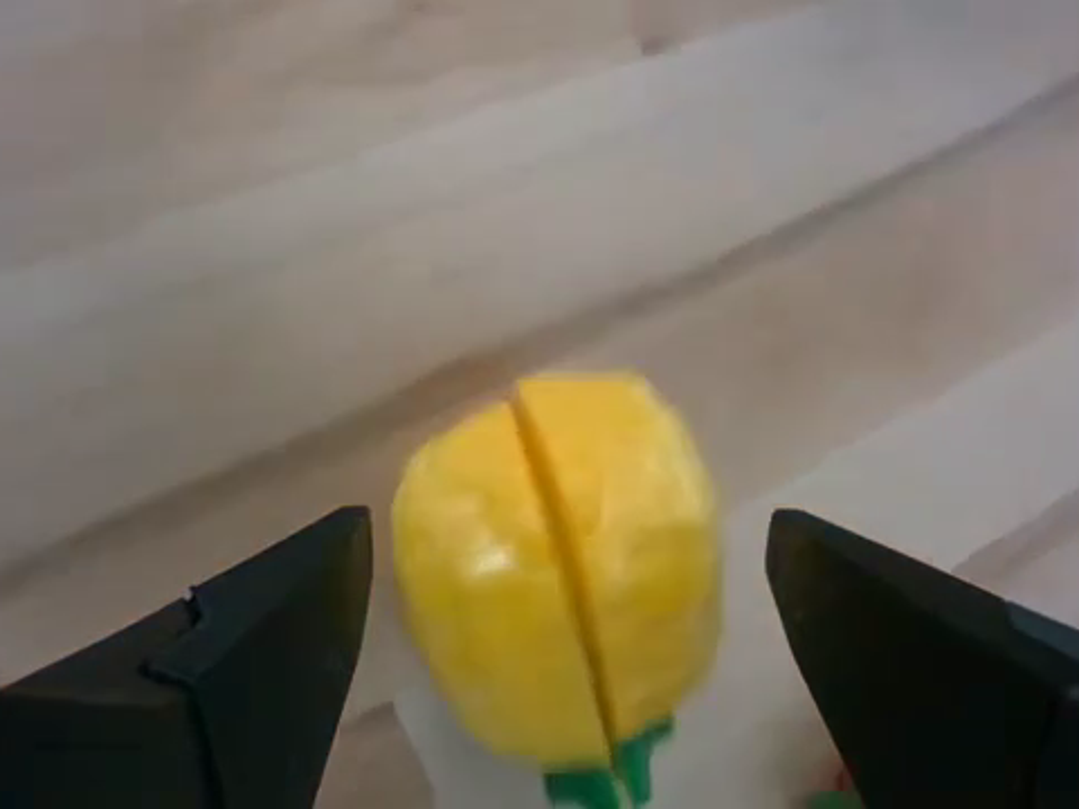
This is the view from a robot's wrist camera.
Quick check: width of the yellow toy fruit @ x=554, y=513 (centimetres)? 4.5 cm
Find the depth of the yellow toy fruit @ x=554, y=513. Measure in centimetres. 9.2 cm
